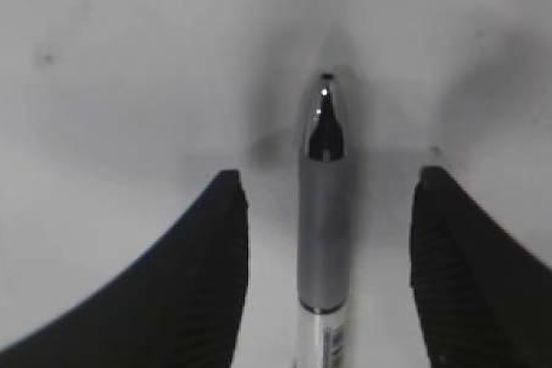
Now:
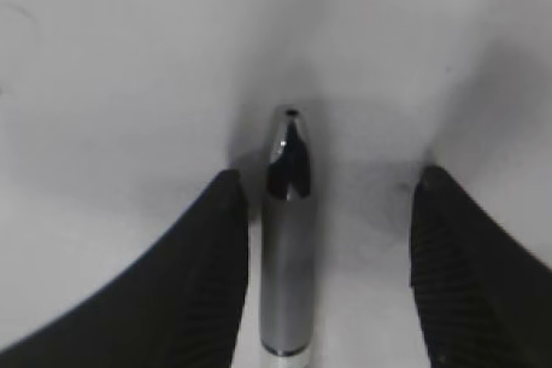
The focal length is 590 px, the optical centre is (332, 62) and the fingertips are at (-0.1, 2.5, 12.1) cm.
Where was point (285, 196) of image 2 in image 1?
[322, 158]
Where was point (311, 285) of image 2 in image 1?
[347, 246]
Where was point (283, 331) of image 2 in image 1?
[320, 289]
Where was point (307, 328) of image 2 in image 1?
[343, 289]
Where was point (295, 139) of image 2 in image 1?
[330, 104]
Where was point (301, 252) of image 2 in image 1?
[337, 213]
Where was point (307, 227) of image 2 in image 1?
[342, 188]
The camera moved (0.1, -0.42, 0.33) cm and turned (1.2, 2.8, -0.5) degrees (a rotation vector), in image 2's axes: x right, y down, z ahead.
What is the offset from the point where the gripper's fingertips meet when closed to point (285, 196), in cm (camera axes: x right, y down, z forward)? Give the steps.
Match in image 1: (322, 158)
Lens distortion: small
Without the rotation = (322, 158) rotated by (-1.2, -2.8, 0.5) degrees = (292, 171)
Parallax in y = 171 - 196 = -25 px
Pixels from centre = 171 - 62 = 109 px
Depth = (focal length · move down - pixels from centre · move ahead) / parallax = (590 · (-0.42) - 109 · 0.33) / (-25) = (-247.8 - 35.97) / (-25) = -283.77 / (-25) = 11.4 cm
Right of the camera = (x - centre x) · depth / focal length = (285 - 332) · 11.4 / 590 = -0.9 cm
Down from the camera = (y - centre y) · depth / focal length = (196 - 62) · 11.4 / 590 = 2.6 cm
From the fingertips = (right, down, depth) - fingertips = (-0.9, 2.6, 11.4) - (-0.1, 2.5, 12.1) = (-0.8, 0.1, -0.7) cm
If I closed now, would that point be between the fingertips? yes
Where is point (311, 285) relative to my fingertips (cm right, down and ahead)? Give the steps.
Match in image 1: (347, 246)
Lens distortion: small
Without the rotation = (347, 246) rotated by (-1.2, -2.8, 0.5) degrees = (316, 260)
Parallax in y = 260 - 285 = -25 px
Pixels from centre = 260 - 62 = 198 px
Depth = (focal length · move down - pixels from centre · move ahead) / parallax = (590 · (-0.42) - 198 · 0.33) / (-25) = (-247.8 - 65.34) / (-25) = -313.14 / (-25) = 12.5 cm
Right of the camera = (x - centre x) · depth / focal length = (311 - 332) · 12.5 / 590 = -0.4 cm
Down from the camera = (y - centre y) · depth / focal length = (285 - 62) · 12.5 / 590 = 4.7 cm
From the fingertips = (right, down, depth) - fingertips = (-0.4, 4.7, 12.5) - (-0.1, 2.5, 12.1) = (-0.3, 2.2, 0.4) cm
If I closed now, would that point be between the fingertips? no
